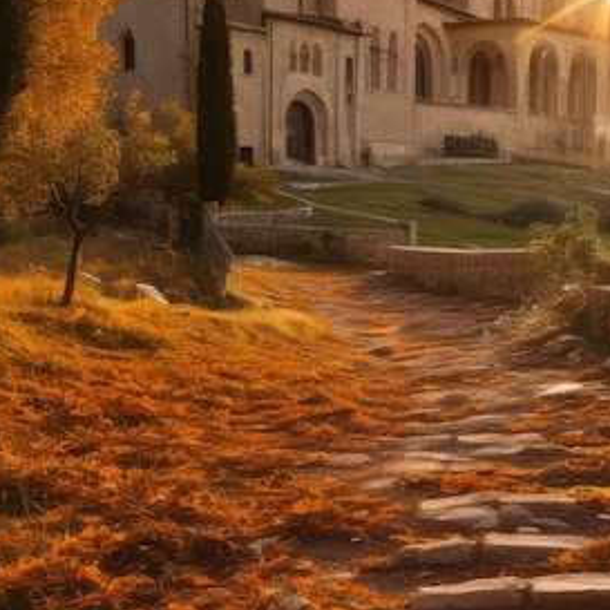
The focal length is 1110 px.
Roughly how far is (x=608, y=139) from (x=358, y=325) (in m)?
53.3

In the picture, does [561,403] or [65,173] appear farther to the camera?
[65,173]

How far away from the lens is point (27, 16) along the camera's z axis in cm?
1009

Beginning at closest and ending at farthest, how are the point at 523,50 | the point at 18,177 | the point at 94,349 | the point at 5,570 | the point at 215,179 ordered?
the point at 5,570
the point at 94,349
the point at 18,177
the point at 215,179
the point at 523,50

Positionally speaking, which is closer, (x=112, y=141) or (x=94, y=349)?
(x=94, y=349)

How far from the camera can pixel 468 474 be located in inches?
277

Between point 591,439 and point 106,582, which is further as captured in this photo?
point 591,439

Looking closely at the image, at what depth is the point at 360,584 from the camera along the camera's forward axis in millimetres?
5203

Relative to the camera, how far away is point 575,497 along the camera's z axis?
6.28 metres

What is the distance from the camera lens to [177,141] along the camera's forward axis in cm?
2849

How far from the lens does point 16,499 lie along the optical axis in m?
6.55

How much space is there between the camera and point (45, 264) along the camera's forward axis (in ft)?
58.5

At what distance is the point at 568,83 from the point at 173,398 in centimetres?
6147

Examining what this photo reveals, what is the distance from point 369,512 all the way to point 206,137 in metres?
18.6

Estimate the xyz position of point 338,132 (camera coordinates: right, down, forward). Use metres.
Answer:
(1.54, -7.80, 50.12)

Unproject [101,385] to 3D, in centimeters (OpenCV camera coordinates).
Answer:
(-174, 69, 987)

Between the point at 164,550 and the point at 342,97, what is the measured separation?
45870 millimetres

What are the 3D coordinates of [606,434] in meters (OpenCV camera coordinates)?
(2.20, 0.95, 7.95)

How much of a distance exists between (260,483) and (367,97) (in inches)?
1864

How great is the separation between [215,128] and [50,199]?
7830 millimetres

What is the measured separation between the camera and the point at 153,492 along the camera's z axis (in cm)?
676

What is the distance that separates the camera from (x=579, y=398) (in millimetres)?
9411

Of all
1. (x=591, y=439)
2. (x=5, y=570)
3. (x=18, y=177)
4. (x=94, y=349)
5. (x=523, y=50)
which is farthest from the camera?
(x=523, y=50)
